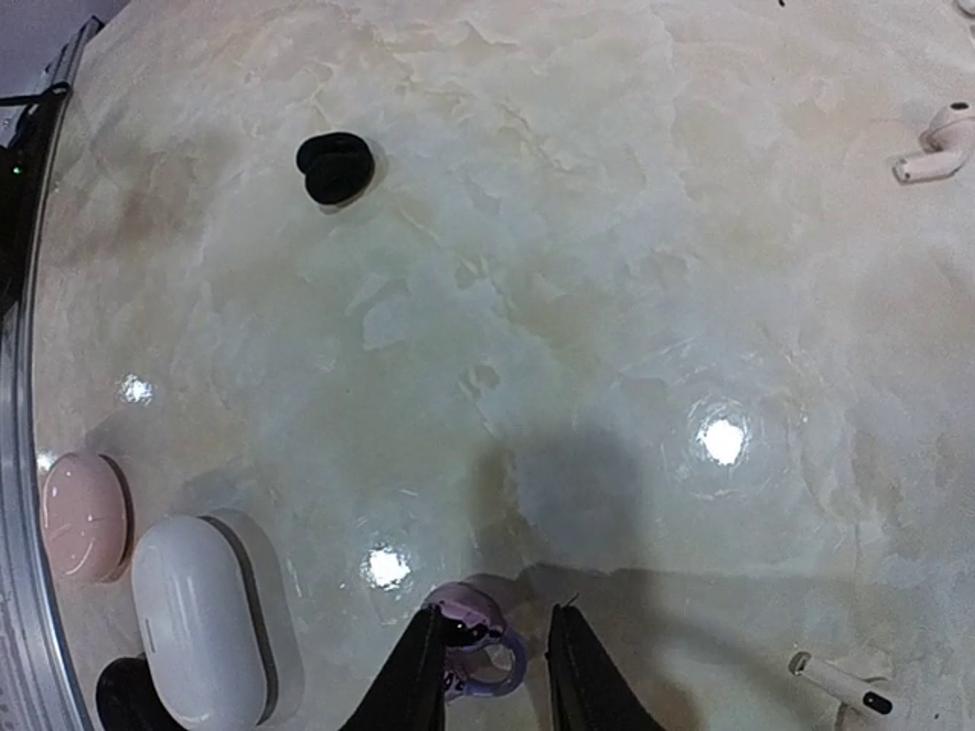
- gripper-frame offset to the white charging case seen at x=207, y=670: Left: 75 millimetres, then down: 30 millimetres, then back: 0 millimetres
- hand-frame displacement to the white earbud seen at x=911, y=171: Right: 110 millimetres, then up: 91 millimetres, then forward: 47 millimetres
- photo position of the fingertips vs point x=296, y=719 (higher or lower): Higher
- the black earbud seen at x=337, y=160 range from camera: 140 millimetres
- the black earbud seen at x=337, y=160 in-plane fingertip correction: Left: 45 millimetres, then up: 82 millimetres
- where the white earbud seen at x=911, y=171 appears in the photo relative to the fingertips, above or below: Above
